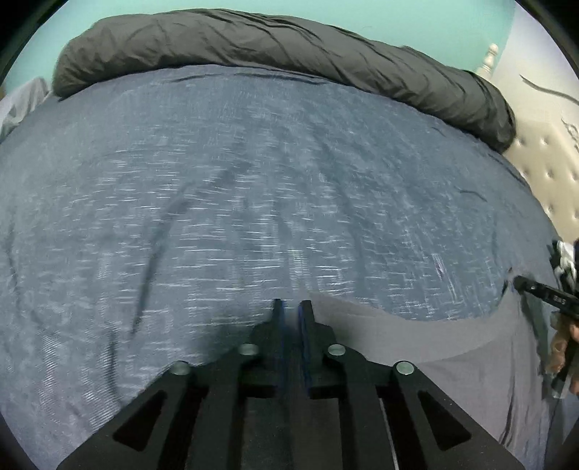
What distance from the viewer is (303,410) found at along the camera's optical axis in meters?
0.091

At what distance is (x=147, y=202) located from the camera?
141 mm

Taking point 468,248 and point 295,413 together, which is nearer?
point 295,413

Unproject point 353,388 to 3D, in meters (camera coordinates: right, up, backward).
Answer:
(0.019, -0.044, -0.056)

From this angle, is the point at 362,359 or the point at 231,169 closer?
the point at 362,359

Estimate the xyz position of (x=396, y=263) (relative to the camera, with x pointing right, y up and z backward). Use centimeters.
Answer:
(8.5, -1.4, -16.2)

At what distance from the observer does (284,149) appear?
0.218 m

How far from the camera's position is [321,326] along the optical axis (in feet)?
0.312

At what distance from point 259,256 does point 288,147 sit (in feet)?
0.468

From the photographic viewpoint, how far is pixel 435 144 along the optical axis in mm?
383

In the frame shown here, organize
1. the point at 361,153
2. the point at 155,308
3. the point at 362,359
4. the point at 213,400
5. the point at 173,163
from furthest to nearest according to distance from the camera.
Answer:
the point at 361,153 > the point at 173,163 > the point at 155,308 > the point at 362,359 > the point at 213,400

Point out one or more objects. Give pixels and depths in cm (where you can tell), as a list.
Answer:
- garment (435, 342): 12.7 cm
- tufted headboard (542, 163)
- blue-flecked sheet (234, 188): 16.8 cm
- rolled dark duvet (290, 47)
- pale cloth (22, 104)

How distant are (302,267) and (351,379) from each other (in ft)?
0.284

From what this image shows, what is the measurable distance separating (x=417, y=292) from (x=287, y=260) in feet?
0.344

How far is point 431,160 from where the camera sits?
317 millimetres

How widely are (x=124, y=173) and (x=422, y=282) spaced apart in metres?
0.278

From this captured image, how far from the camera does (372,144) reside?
0.281 metres

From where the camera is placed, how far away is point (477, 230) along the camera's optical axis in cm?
23.2
